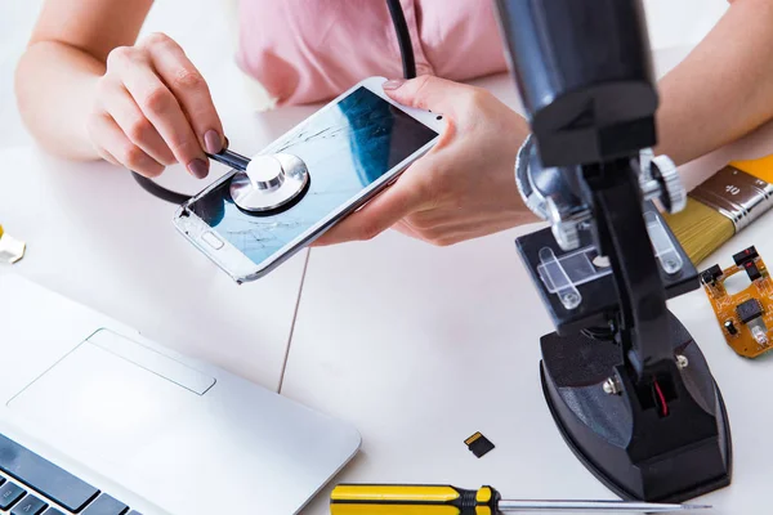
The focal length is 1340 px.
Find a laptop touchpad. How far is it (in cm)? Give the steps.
Location: (111, 392)
Edges: (8, 404), (214, 381)
Apparent span = √((214 − 8)² + (404 − 381)²) = 207 px
Real span ≈ 10.5 cm
Depth = focal length × real span ÷ apparent span = 1340 × 10.5 ÷ 207 = 68.0 cm
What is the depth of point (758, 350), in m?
0.620
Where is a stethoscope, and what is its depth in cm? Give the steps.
Location: (264, 179)
Edges: (208, 155), (308, 184)
Apparent span = √((308 − 208)² + (184 − 155)²) = 104 px
Real span ≈ 5.3 cm
Depth = focal length × real span ÷ apparent span = 1340 × 5.3 ÷ 104 = 68.3 cm
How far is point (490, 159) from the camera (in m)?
0.684
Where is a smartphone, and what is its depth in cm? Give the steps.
Location: (334, 186)
Edges: (205, 252), (427, 111)
Apparent span = √((427 − 205)² + (252 − 111)²) = 263 px
Real span ≈ 13.4 cm
Depth = focal length × real span ÷ apparent span = 1340 × 13.4 ÷ 263 = 68.3 cm
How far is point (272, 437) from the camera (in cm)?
64.0
